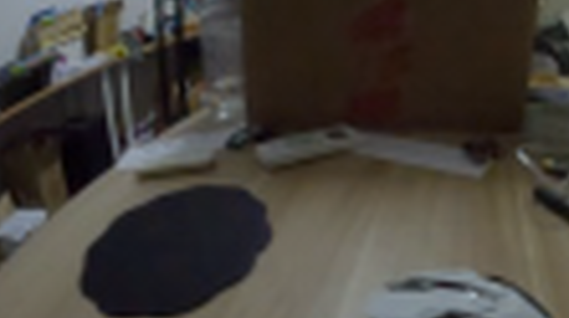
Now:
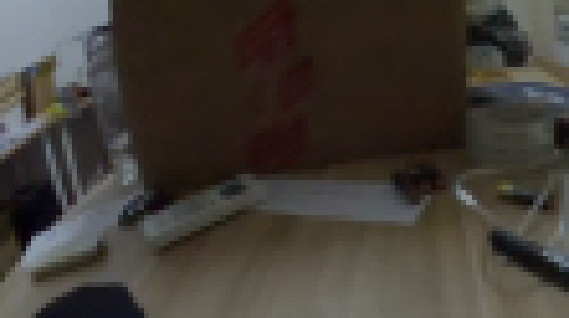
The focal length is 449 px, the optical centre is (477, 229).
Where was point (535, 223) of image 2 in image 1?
[567, 188]
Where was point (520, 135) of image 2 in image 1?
[563, 129]
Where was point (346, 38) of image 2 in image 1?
[440, 34]
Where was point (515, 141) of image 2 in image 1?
[559, 131]
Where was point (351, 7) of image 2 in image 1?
[447, 10]
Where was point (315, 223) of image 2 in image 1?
[404, 167]
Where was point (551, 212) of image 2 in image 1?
out of view
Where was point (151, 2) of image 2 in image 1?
out of view
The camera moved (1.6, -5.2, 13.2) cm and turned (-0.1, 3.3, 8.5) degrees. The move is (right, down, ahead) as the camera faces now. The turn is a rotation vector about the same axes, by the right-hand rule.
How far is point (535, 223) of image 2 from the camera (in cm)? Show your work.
Match in image 1: (567, 188)
Lens distortion: small
With the camera's turn undone = (567, 188) rotated by (0.1, -3.3, -8.5) degrees = (533, 177)
Shift in y = 177 - 223 = -46 px
Pixels from centre = 177 - 229 = -52 px
Depth = (focal length · move down - pixels from centre · move ahead) / shift = (449 · (-5.2) - (-52) · 13.2) / (-46) = (-2334.8 - (-686.4)) / (-46) = -1648.4 / (-46) = 35.8 cm
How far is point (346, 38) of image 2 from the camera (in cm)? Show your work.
Match in image 1: (440, 34)
Lens distortion: too large to triangulate
Depth by eye ≈ 42.3 cm
